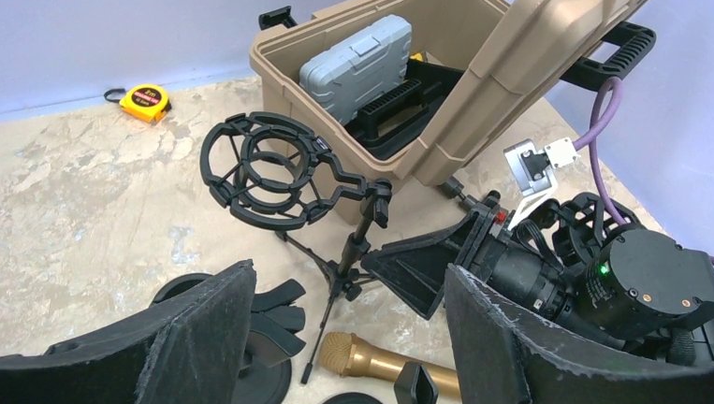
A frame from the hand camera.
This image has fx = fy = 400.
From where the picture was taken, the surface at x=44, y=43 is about 536 millimeters away.
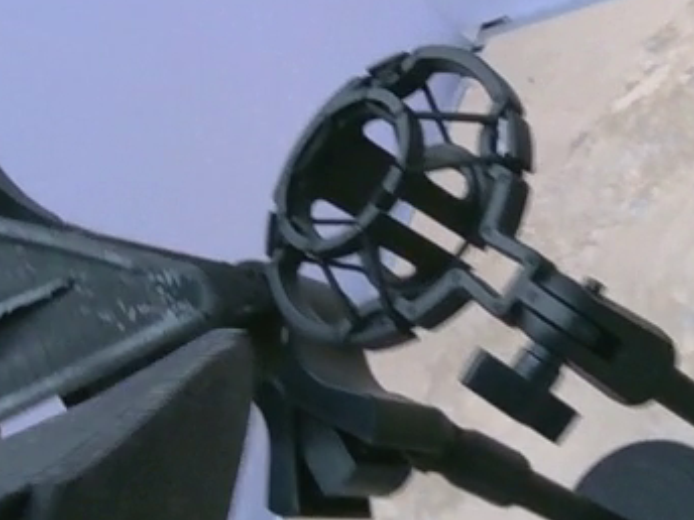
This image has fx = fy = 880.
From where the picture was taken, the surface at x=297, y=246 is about 263 millimeters away.
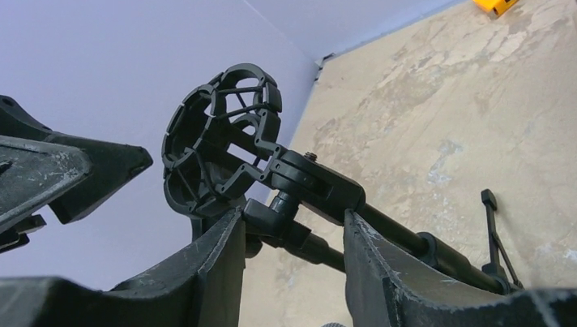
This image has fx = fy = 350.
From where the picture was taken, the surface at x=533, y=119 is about 336 millimeters away.
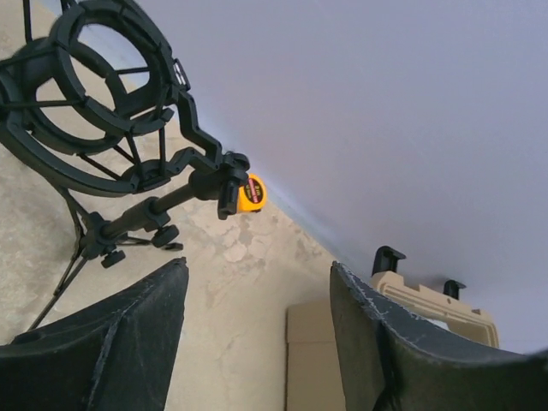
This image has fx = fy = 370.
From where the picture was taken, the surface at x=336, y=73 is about 432 millimeters away.
